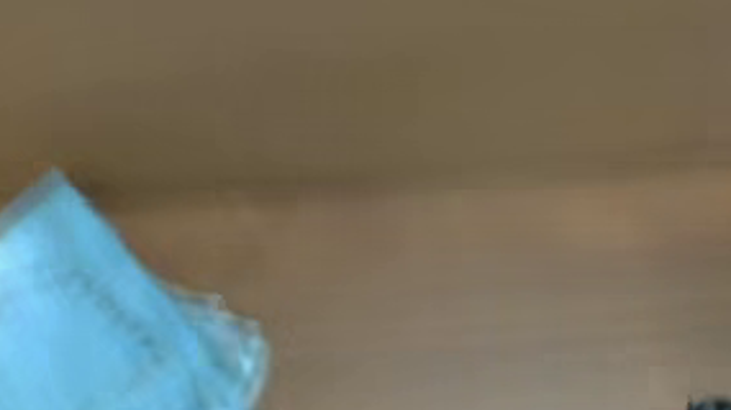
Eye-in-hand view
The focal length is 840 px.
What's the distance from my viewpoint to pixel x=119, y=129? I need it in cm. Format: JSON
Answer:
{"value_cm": 72.2}
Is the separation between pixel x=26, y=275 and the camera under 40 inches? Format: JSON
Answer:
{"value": true}
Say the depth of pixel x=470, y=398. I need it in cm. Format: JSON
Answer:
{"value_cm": 67.8}
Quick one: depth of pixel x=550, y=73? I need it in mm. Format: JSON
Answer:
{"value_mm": 712}
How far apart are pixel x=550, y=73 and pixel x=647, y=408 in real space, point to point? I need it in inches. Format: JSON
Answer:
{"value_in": 10.9}
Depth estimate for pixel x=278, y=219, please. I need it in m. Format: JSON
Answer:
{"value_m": 0.784}
